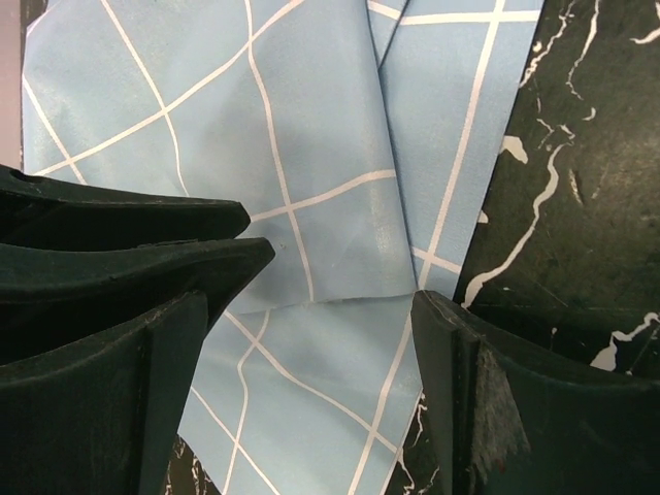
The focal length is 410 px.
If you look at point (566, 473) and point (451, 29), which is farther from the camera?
point (451, 29)

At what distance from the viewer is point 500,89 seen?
0.129 m

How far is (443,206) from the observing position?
14.6 centimetres

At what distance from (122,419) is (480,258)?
0.114 meters

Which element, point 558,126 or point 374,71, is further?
point 374,71

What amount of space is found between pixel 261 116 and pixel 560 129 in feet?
0.437

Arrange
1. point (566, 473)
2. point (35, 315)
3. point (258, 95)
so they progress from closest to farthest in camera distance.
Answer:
1. point (566, 473)
2. point (35, 315)
3. point (258, 95)

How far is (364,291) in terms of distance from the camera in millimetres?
170

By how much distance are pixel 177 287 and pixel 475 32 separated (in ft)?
0.432

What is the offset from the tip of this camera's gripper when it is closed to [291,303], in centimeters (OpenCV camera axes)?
(-1.1, 0.9, 5.2)

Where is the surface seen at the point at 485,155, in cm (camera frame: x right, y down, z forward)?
(5.1, -3.2, 13.4)

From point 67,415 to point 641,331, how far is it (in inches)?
5.35

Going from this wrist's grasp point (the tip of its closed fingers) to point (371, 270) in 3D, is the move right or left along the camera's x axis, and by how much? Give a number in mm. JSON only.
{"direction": "right", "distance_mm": 25}

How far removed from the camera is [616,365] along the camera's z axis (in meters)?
0.114

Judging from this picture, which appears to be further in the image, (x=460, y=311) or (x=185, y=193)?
(x=185, y=193)

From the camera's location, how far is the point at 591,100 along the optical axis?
11.4cm

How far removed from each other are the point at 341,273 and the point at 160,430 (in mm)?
95

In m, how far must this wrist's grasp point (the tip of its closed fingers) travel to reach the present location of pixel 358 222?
0.040

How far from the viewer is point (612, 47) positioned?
0.360 ft

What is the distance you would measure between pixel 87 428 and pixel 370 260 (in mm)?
115

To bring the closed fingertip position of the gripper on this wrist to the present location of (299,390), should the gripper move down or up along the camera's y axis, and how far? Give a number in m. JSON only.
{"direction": "down", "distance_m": 0.053}

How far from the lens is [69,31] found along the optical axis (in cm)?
24.4

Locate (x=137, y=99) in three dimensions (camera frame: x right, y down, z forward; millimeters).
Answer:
(-119, -93, 247)

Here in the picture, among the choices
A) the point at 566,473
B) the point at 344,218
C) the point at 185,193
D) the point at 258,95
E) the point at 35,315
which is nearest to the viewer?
the point at 566,473

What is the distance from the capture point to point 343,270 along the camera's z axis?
17.7 centimetres

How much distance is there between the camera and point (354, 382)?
179mm

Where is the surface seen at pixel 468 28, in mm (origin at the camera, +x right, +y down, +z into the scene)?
(46, -75, 135)
